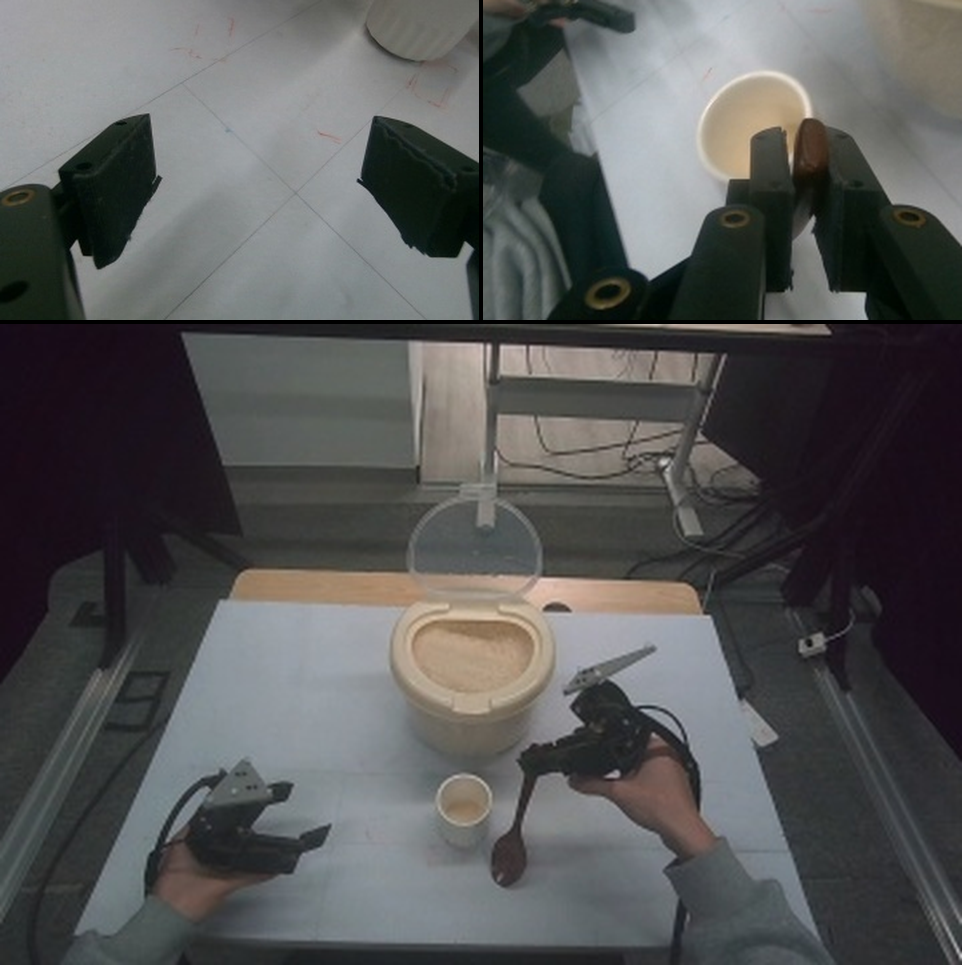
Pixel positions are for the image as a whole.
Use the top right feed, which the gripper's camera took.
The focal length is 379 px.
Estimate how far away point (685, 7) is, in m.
0.353
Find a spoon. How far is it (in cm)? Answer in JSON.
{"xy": [810, 148], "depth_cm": 9.4}
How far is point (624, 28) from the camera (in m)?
0.285
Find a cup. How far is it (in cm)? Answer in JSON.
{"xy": [751, 117], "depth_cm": 22.6}
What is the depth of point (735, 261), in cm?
6.0
